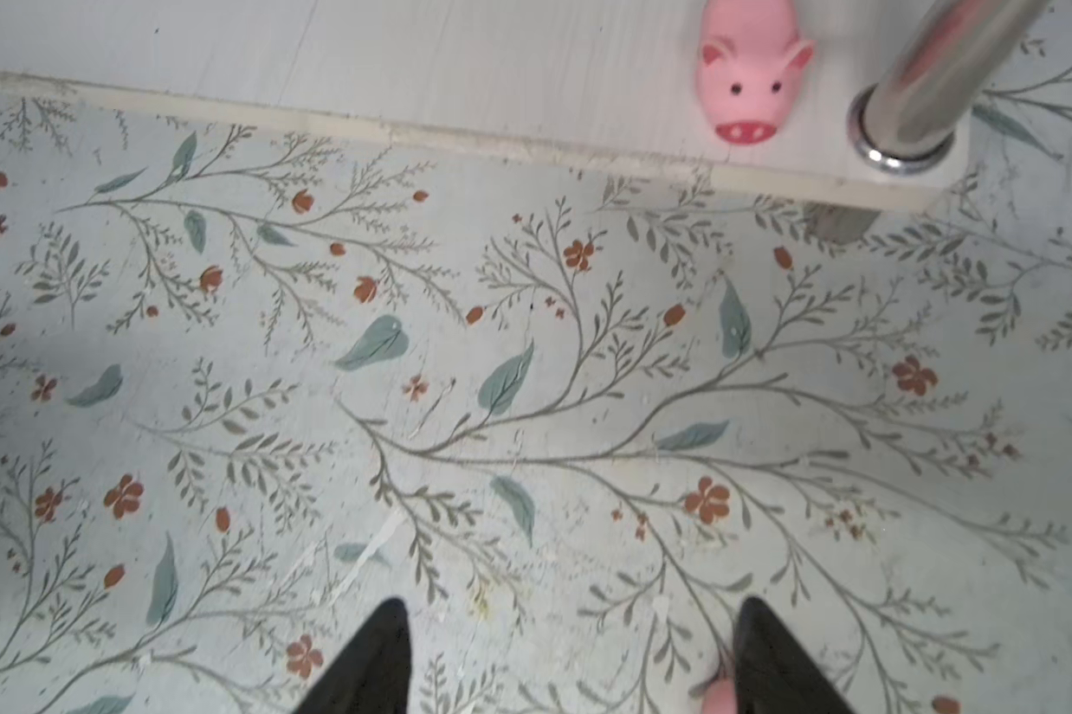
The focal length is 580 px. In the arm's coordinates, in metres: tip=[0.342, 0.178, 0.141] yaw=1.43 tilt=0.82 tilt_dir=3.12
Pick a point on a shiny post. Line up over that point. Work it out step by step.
Shiny post: pixel (933, 60)
Going straight down, the gripper lands at: (613, 567)
Offset right in the picture ~ 0.092 m
Offset up in the picture ~ 0.118 m
Picture right, in the arm's axes = (cos(yaw), sin(yaw)) = (cos(1.43), sin(1.43)) = (0.140, 0.990)
Picture up, in the arm's axes = (-sin(yaw), cos(yaw)) = (-0.990, 0.140)
Move = offset right * picture right + offset up * picture up = 0.092 * (0.140, 0.990) + 0.118 * (-0.990, 0.140) = (-0.104, 0.108) m
Target = tip + move = (0.342, 0.178) + (-0.104, 0.108) = (0.238, 0.286) m
Distance to move = sqrt((-0.104)**2 + 0.108**2) = 0.150 m
Lined up to begin with (within 0.02 m)? 0.150 >= 0.02, so no
